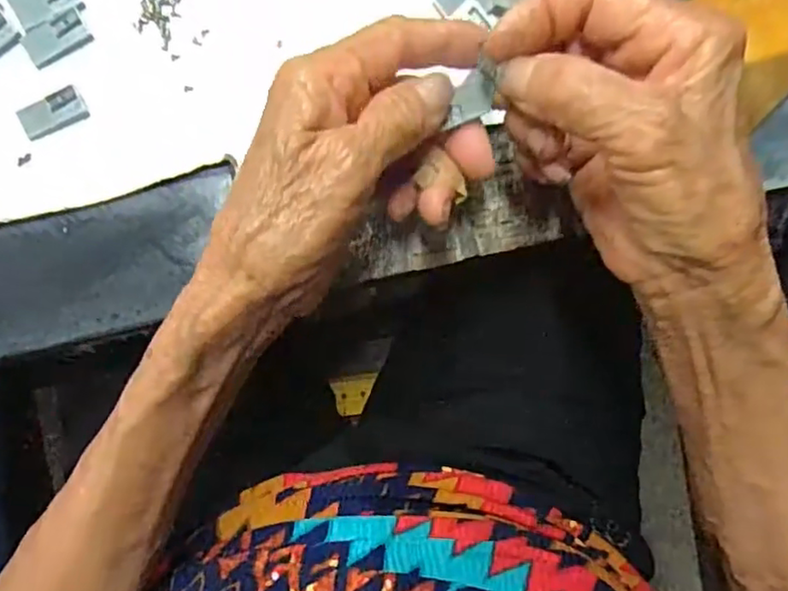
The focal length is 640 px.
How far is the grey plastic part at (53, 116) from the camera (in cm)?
26.9
